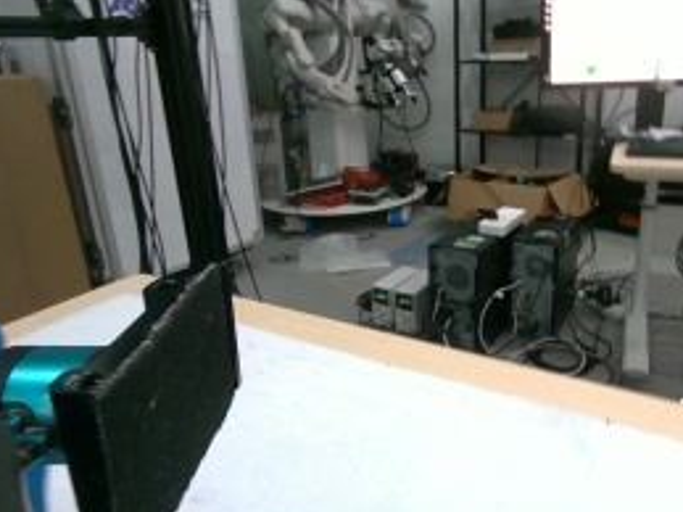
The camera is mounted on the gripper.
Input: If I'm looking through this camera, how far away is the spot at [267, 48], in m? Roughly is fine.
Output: 3.1
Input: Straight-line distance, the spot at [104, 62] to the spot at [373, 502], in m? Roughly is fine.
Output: 1.3
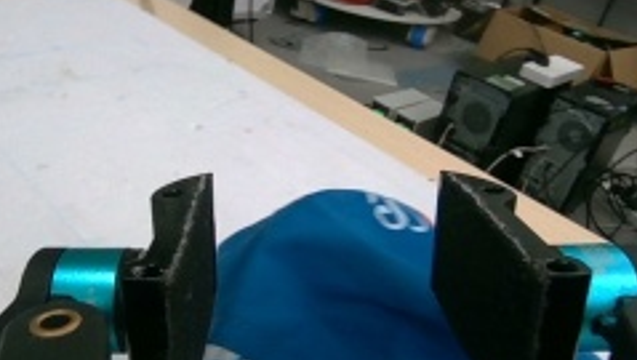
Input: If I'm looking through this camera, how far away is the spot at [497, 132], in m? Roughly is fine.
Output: 1.5
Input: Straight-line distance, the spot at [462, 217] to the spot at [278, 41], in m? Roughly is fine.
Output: 2.6
